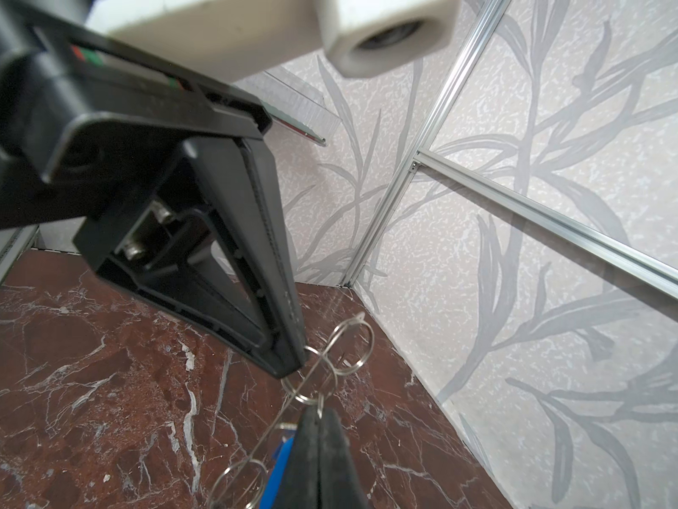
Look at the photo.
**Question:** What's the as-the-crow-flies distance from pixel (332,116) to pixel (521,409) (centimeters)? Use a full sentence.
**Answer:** Pixel (332,116) and pixel (521,409) sit about 59.1 centimeters from each other.

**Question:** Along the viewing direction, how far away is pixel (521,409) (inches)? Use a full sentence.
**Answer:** In camera coordinates, pixel (521,409) has a depth of 21.1 inches.

